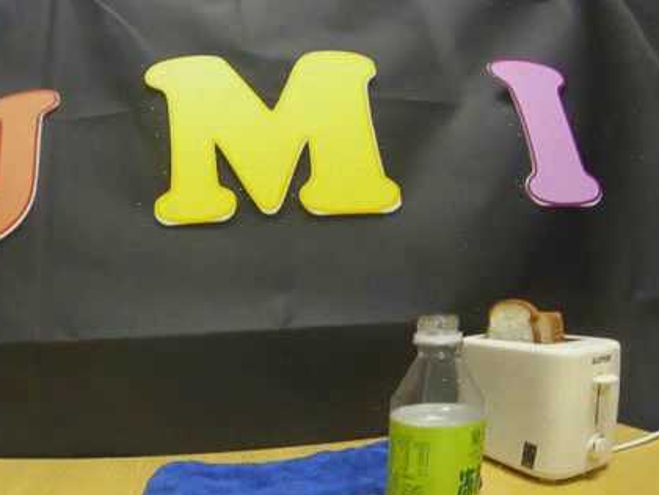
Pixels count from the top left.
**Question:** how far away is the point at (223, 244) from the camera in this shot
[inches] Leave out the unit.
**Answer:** 24.5

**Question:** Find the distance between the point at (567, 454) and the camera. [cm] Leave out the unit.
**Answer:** 41.9

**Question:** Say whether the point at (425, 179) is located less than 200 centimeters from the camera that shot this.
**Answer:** yes

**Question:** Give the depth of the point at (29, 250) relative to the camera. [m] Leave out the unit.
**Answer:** 0.567

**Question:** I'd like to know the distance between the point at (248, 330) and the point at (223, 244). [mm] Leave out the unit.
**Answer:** 127

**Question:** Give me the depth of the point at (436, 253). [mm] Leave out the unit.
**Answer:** 677

